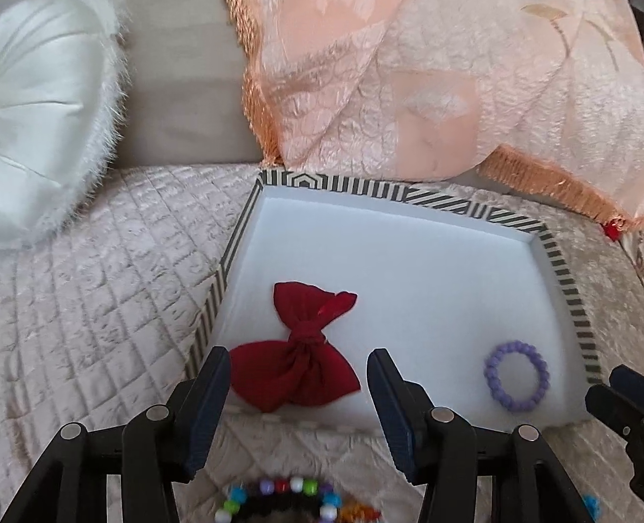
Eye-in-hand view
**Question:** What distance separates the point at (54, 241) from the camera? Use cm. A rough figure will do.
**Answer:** 27 centimeters

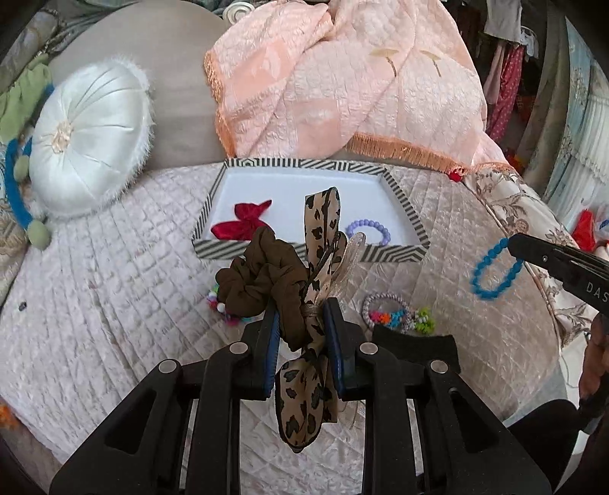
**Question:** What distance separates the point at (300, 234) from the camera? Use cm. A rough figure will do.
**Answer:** 34 centimeters

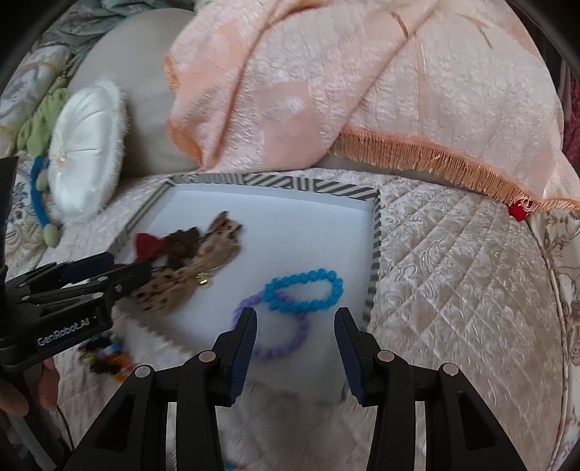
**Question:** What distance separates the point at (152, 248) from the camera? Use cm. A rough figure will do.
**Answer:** 25 centimeters

